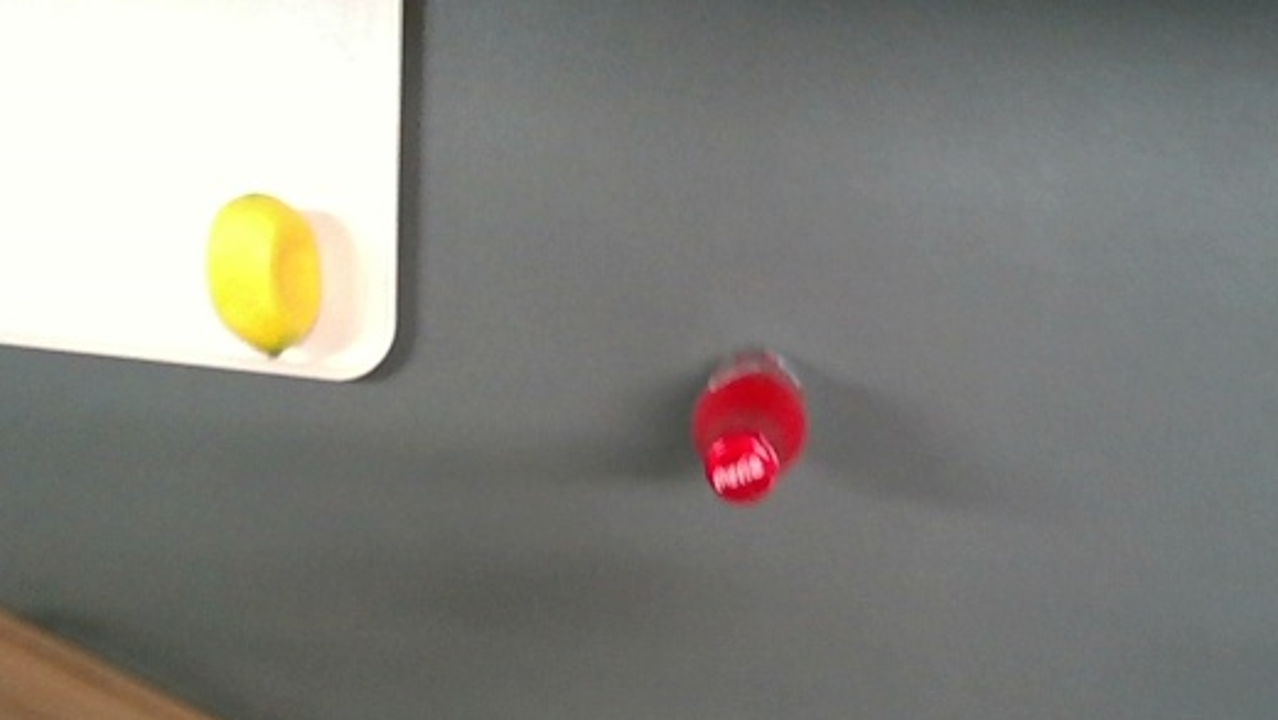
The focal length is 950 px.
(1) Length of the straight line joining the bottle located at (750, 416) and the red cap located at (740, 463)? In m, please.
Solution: From the bottle located at (750, 416) to the red cap located at (740, 463) it is 0.031 m.
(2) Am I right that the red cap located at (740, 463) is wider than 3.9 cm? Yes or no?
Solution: no
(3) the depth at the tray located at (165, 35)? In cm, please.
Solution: The distance from the camera to the tray located at (165, 35) is 50.5 cm.
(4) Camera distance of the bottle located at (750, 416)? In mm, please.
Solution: The distance from the camera to the bottle located at (750, 416) is 378 mm.
